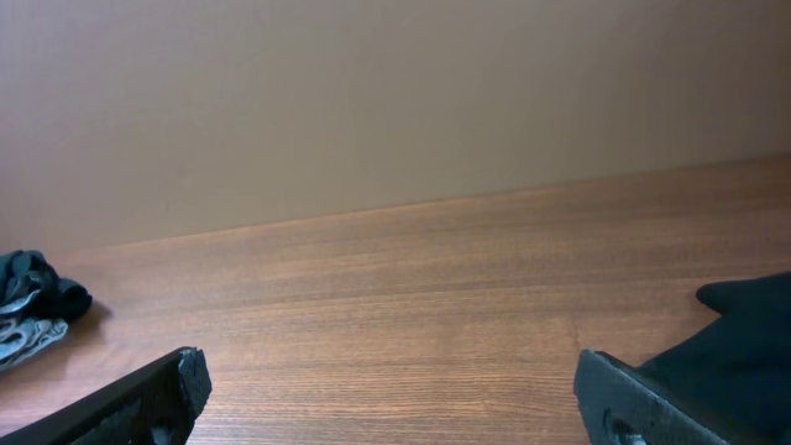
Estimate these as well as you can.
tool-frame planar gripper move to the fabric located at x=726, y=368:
0.211 m right and 0.119 m down.
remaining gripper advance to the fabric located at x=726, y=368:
0.120 m.
